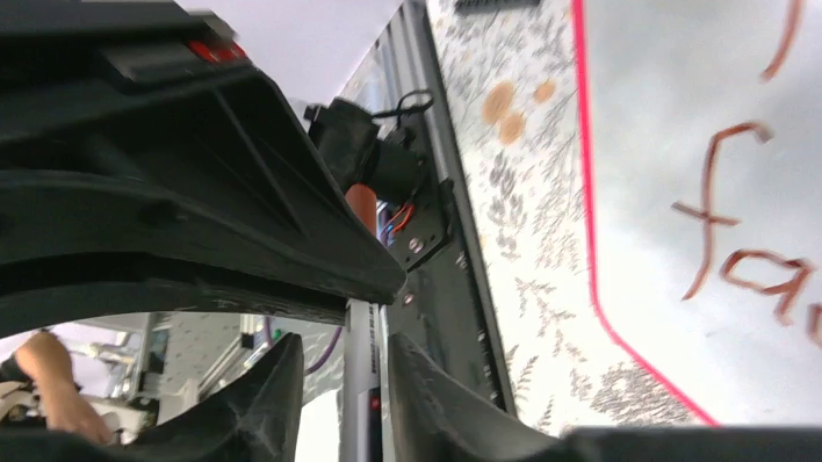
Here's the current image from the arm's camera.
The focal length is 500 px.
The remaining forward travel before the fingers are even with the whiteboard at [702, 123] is 6 cm.
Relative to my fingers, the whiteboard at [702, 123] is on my right.
